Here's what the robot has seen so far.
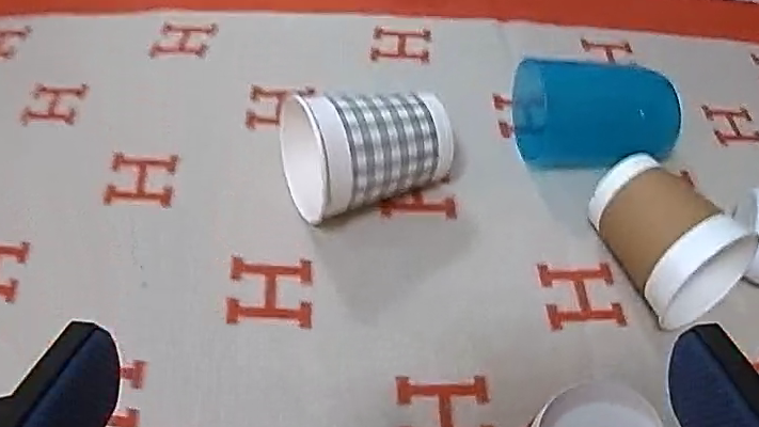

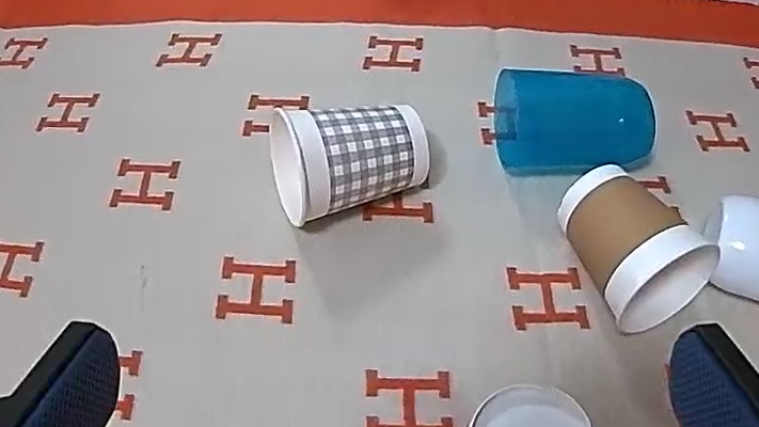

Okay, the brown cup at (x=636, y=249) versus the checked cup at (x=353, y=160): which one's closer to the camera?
The brown cup.
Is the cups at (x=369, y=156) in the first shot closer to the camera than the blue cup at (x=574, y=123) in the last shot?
Yes.
